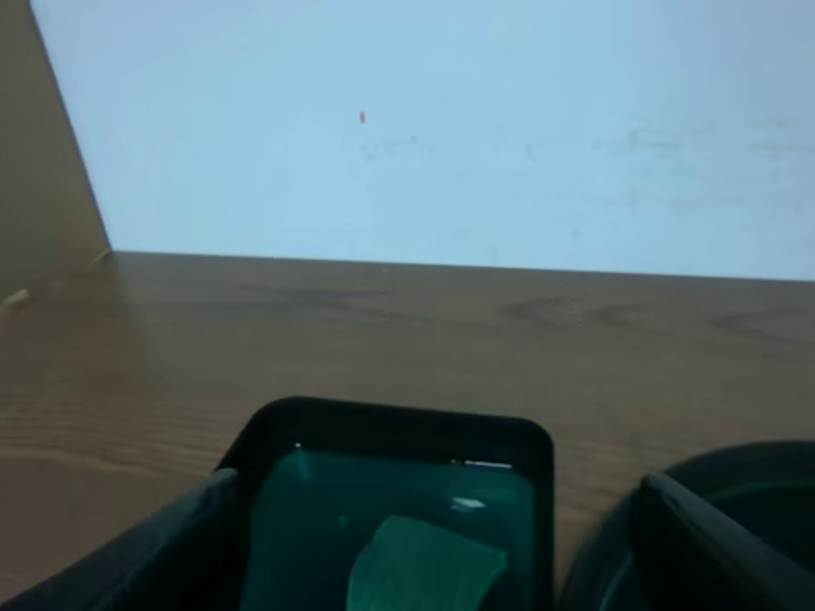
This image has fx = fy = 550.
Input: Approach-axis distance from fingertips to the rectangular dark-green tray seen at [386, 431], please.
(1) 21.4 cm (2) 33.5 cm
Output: (1) 21.4 cm
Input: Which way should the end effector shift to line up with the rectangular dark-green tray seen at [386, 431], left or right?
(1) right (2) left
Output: (2) left
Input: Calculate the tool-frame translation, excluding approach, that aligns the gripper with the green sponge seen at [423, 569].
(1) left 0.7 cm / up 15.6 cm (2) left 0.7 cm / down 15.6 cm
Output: (2) left 0.7 cm / down 15.6 cm
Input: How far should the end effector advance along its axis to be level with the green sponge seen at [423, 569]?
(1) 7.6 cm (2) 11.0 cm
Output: (2) 11.0 cm
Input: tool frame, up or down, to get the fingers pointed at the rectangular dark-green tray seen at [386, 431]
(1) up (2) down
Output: (2) down
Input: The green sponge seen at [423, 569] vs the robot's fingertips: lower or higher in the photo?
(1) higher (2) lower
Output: (2) lower
